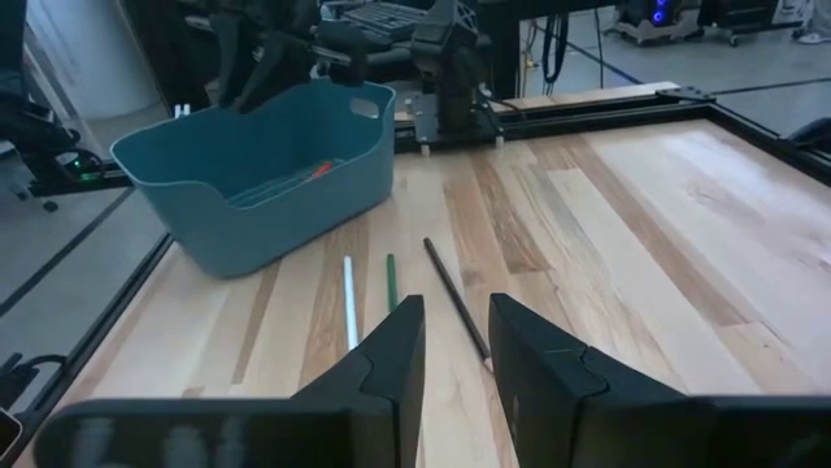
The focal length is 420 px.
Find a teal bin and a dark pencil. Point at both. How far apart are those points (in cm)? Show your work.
Teal bin: pixel (223, 167), depth ≈ 52.1 cm
Dark pencil: pixel (448, 285), depth ≈ 37.7 cm
Offset in the image plane ≈ 29.8 cm
Depth offset = 52.1 - 37.7 = 14.4 cm
Total distance = sqrt(offset in the image plane^2 + depth offset^2) = sqrt(29.8^2 + 14.4^2) = 33.1 cm
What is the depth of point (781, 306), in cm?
32.6
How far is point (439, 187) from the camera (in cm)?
53.2
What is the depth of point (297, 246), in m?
0.446
